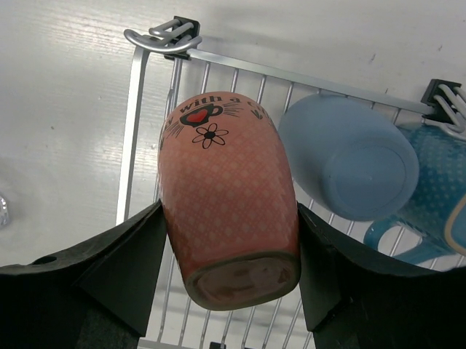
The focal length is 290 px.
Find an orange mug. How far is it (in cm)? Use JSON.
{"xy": [227, 192], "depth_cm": 10.5}
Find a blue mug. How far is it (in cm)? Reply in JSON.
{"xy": [434, 214], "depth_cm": 16.7}
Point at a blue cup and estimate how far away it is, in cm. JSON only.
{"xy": [352, 160], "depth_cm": 14.8}
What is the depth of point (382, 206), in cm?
15.5
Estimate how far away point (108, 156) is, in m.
0.308
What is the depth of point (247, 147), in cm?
11.9
